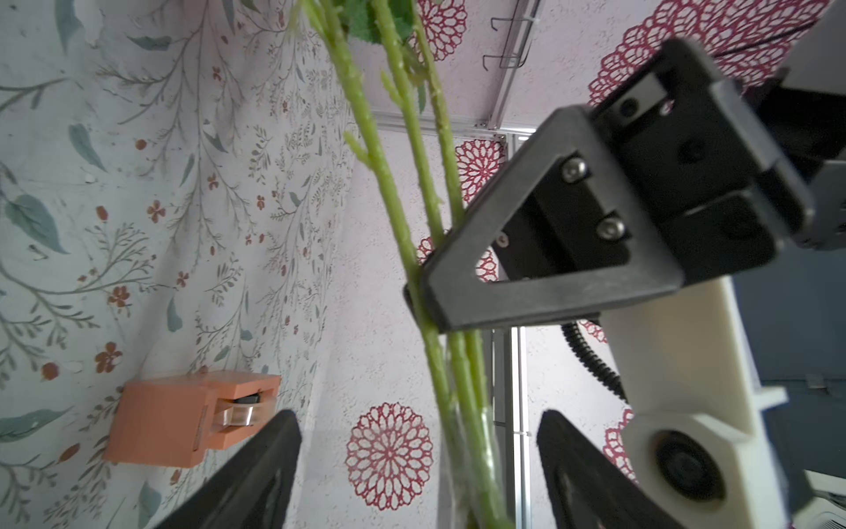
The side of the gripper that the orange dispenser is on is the left.
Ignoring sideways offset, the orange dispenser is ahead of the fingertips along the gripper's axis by 6.6 cm.
